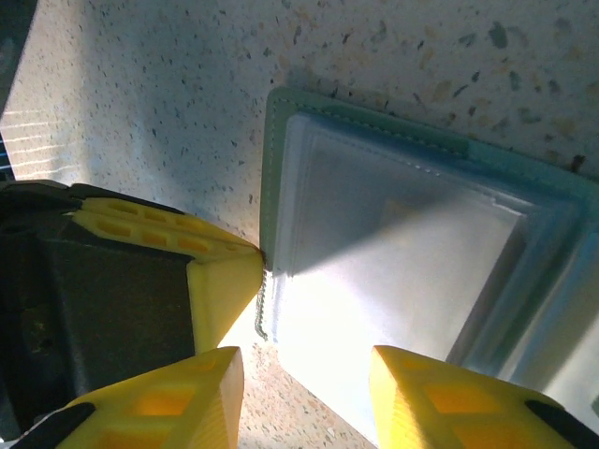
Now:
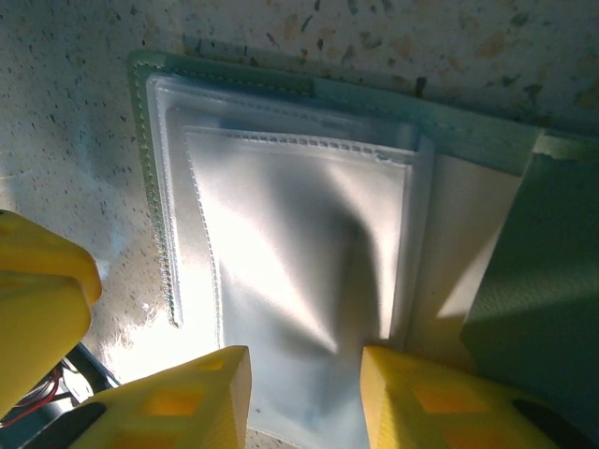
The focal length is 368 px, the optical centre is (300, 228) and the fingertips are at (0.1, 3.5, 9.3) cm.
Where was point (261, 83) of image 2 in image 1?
[410, 137]
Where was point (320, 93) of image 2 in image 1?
[474, 155]
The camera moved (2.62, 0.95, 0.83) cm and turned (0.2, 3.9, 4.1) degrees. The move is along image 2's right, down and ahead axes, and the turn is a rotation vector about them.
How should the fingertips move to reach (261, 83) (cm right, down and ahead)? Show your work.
Same point in image 1: (410, 137)
Lens distortion: small
Corrected for the turn = (410, 137) rotated by (-0.2, -3.9, -4.1) degrees = (377, 133)
Disparity in x = 377 − 261 = 116 px
Pixels from centre = 377 − 300 = 77 px
Depth = (focal length × move right − pixels from centre × move ahead) / disparity = (368 × 2.62 − 77 × 0.83) / 116 = (964.16 − 63.91) / 116 = 900.25 / 116 = 7.8 cm
Right of the camera = (x − centre x) × depth / focal length = (261 − 300) × 7.8 / 368 = -0.8 cm
Down from the camera = (y − centre y) × depth / focal length = (83 − 228) × 7.8 / 368 = -3.1 cm
Offset = (right, down, depth) − fingertips = (-0.8, -3.1, 7.8) − (0.1, 3.5, 9.3) = (-0.9, -6.6, -1.5) cm
If I closed now, would that point be between the fingertips? no
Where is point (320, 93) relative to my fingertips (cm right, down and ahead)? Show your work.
Same point in image 1: (474, 155)
Lens distortion: small
Corrected for the turn = (474, 155) rotated by (-0.2, -3.9, -4.1) degrees = (439, 147)
Disparity in x = 439 − 320 = 119 px
Pixels from centre = 439 − 300 = 139 px
Depth = (focal length × move right − pixels from centre × move ahead) / disparity = (368 × 2.62 − 139 × 0.83) / 119 = (964.16 − 115.37) / 119 = 848.79 / 119 = 7.1 cm
Right of the camera = (x − centre x) × depth / focal length = (320 − 300) × 7.1 / 368 = 0.4 cm
Down from the camera = (y − centre y) × depth / focal length = (93 − 228) × 7.1 / 368 = -2.6 cm
Offset = (right, down, depth) − fingertips = (0.4, -2.6, 7.1) − (0.1, 3.5, 9.3) = (0.3, -6.1, -2.2) cm
If I closed now, would that point be between the fingertips? no
